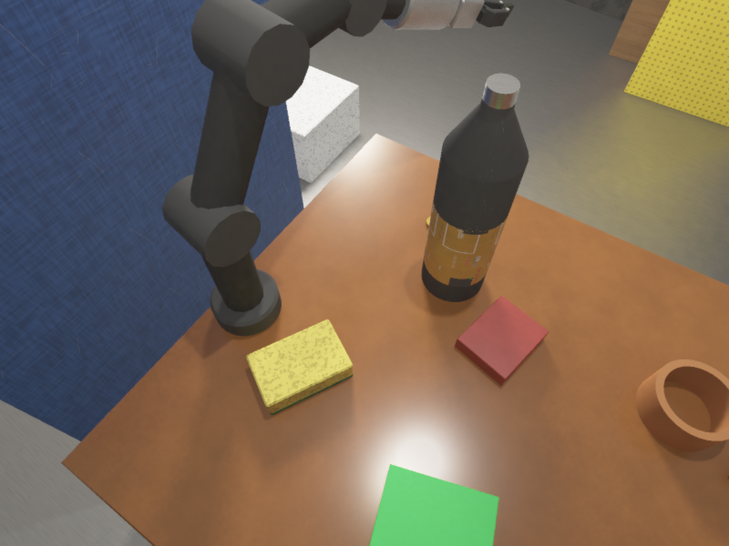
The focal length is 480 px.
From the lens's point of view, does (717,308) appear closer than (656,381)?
No

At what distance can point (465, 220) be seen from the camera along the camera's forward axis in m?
0.517

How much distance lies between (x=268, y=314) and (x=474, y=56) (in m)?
2.155

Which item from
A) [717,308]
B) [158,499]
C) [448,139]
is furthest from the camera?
[717,308]

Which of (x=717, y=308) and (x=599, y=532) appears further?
(x=717, y=308)

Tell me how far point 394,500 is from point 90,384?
0.624m

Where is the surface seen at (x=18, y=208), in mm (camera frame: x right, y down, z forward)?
(-429, -80, 592)

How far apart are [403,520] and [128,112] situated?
24.61 inches

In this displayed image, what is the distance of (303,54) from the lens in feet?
1.337

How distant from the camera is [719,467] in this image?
537 mm

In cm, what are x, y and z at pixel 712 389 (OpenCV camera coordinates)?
(40.8, 13.7, 56.0)

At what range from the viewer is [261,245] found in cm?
111.9

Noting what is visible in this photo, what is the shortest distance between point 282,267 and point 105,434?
30.3 centimetres

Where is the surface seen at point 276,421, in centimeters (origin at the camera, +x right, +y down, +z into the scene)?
(-10.5, 17.8, 56.9)

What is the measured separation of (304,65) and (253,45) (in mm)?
61

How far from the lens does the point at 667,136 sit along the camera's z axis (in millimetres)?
2007

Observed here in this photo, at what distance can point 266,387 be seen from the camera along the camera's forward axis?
1.827 feet

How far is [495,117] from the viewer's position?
0.436m

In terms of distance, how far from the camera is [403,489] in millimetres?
507

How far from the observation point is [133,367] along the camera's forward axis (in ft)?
3.041

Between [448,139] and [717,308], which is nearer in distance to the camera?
[448,139]

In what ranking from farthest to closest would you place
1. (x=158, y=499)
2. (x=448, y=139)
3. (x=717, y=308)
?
(x=717, y=308), (x=158, y=499), (x=448, y=139)

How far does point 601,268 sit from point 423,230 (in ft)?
0.861
